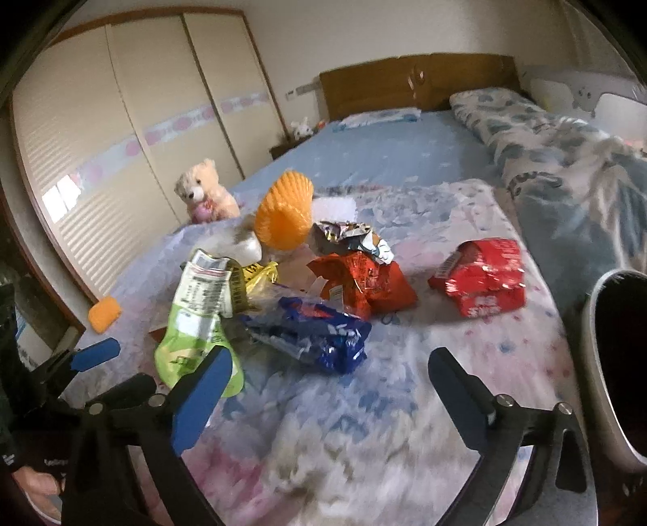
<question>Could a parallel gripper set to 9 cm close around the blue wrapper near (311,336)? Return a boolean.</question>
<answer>true</answer>
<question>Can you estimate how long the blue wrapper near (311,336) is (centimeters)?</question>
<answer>8 cm end to end.</answer>
